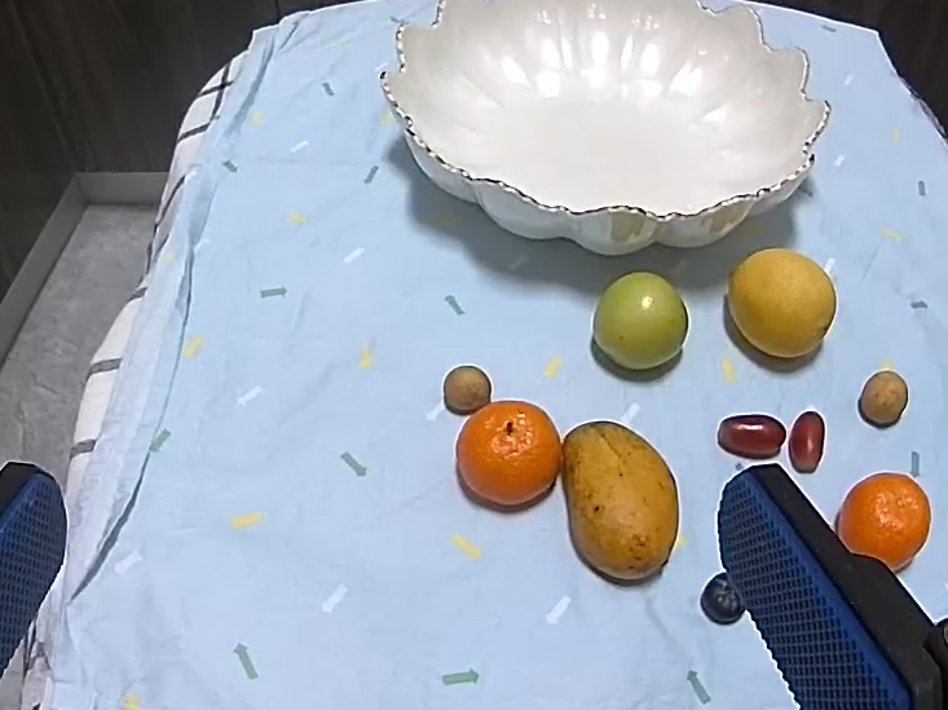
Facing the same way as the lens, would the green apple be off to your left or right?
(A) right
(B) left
(A) right
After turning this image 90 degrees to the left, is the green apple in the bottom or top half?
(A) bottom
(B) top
(B) top
